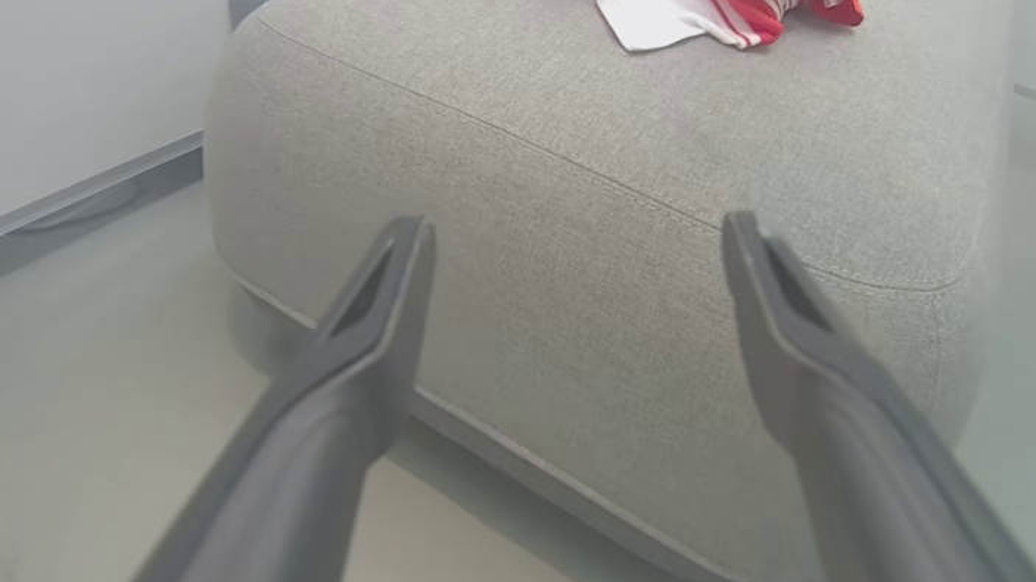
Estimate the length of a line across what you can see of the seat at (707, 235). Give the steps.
True size ≈ 56.1 cm
Opposite edges: (204, 189), (995, 262)
Apparent size = √((995 - 204)² + (262 - 189)²) = 794 px
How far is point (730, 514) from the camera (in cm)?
42.8
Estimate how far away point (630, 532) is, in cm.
48.9
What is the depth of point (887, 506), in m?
0.062
